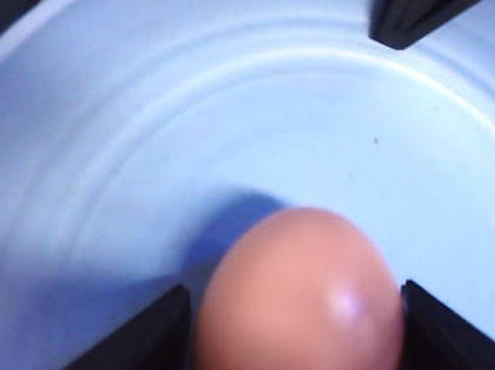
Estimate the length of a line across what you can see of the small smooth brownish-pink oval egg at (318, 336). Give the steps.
True size: about 3.9 cm
Edges: (192, 336), (403, 336)
Apparent size = 403 - 192 = 211 px
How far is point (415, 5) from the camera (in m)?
0.14
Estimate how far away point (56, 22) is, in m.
0.11
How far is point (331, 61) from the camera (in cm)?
16.2
